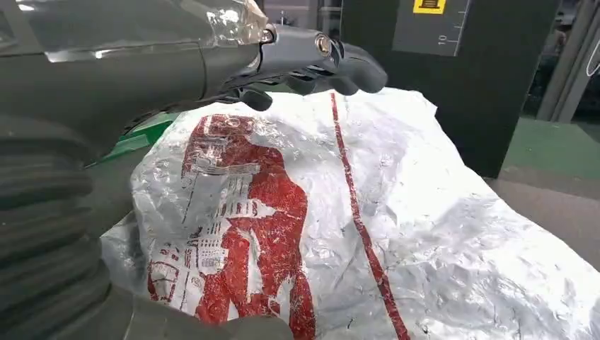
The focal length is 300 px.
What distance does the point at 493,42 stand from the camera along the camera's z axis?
0.216 meters

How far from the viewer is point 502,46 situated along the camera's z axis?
21.5cm

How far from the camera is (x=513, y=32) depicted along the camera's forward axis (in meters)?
0.209
